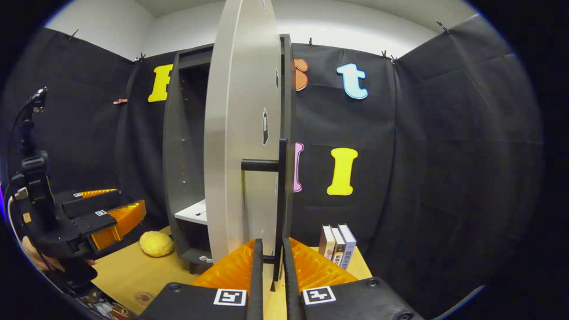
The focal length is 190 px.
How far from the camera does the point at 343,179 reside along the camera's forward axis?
37.28 inches

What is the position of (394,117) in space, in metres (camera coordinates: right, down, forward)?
(0.643, -0.269, 0.917)

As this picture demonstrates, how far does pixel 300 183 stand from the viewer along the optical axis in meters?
0.951

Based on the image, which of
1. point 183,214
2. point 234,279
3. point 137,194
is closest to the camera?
point 234,279

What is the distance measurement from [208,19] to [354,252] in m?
1.922

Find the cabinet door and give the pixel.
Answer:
(235,134)

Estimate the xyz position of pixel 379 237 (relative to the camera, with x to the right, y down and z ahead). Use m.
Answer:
(0.569, 0.515, 0.915)

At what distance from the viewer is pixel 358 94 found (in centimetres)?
91.9

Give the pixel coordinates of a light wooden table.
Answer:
(127,276)

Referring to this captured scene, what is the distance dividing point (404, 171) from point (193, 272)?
44.31 inches

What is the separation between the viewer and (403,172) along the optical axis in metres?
0.852

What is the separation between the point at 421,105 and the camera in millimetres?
747

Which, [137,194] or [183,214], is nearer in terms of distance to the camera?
[183,214]

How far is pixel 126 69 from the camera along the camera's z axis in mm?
837

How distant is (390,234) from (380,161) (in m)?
0.474

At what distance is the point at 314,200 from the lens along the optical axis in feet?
3.142

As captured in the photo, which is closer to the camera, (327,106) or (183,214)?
(183,214)

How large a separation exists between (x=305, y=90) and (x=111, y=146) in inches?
49.04

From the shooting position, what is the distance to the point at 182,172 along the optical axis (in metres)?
0.550

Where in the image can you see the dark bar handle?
[280, 203]
